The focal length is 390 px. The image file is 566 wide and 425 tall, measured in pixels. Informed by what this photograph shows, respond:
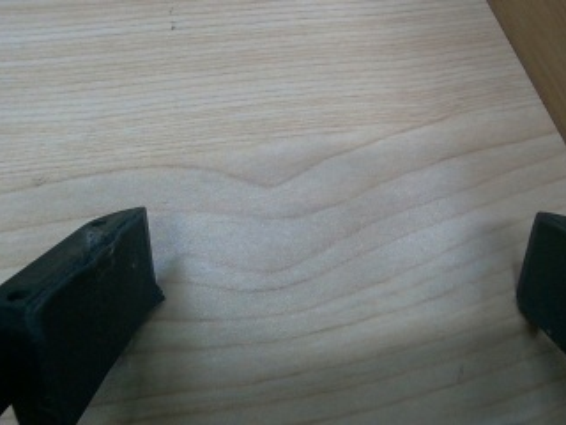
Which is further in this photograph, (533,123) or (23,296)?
(533,123)

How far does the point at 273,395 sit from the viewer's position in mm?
95

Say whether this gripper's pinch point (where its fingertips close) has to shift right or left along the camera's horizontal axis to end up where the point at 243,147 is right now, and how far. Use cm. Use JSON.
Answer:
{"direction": "left", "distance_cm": 2.7}

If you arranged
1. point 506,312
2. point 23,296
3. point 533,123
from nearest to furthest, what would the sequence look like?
point 23,296, point 506,312, point 533,123

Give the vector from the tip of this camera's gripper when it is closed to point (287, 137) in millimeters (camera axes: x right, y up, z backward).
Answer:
(-13, 31, -9)

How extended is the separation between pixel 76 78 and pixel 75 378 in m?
0.106

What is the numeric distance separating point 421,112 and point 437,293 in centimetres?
5.9

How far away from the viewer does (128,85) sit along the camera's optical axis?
13.2 cm

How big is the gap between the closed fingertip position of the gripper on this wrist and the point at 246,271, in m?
0.027

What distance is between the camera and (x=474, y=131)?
12.2cm

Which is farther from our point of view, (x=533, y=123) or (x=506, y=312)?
(x=533, y=123)

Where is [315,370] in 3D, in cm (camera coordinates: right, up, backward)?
(0.8, -4.0, -9.6)

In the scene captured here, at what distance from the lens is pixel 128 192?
0.117 m

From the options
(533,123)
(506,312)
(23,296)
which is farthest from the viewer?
(533,123)

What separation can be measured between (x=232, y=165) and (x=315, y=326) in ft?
0.176

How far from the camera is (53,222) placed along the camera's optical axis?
11.4cm

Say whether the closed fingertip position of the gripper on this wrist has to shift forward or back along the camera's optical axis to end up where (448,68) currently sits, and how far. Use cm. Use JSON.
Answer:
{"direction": "forward", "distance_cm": 1.8}

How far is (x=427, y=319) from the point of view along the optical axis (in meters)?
0.100

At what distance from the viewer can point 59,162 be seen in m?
0.121

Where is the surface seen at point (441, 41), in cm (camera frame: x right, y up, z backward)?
(5.7, 6.2, -13.6)

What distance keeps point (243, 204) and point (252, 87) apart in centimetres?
4.3

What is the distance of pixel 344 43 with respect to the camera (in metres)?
0.136

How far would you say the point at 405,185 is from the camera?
11.5 centimetres

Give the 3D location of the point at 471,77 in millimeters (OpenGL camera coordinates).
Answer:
(66, 47, -130)

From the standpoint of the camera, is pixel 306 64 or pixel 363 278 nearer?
pixel 363 278

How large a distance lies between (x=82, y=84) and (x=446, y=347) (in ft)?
0.460

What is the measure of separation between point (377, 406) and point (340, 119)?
84 millimetres
